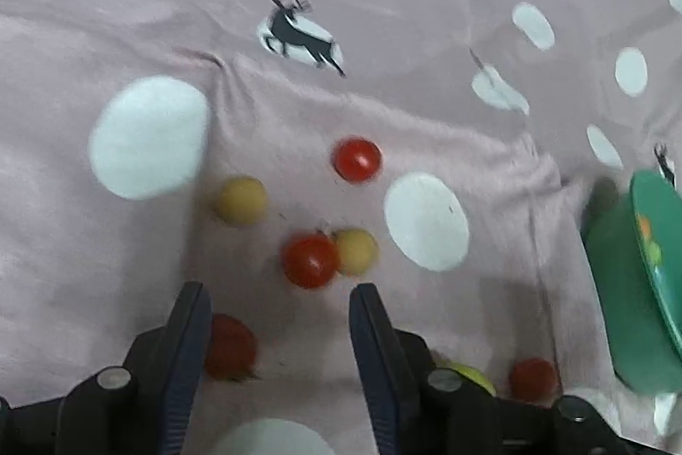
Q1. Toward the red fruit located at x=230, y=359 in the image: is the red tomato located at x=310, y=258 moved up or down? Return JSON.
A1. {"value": "down"}

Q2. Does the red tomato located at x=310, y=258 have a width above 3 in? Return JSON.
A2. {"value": false}

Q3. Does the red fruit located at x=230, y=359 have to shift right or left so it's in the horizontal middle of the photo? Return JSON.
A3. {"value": "right"}

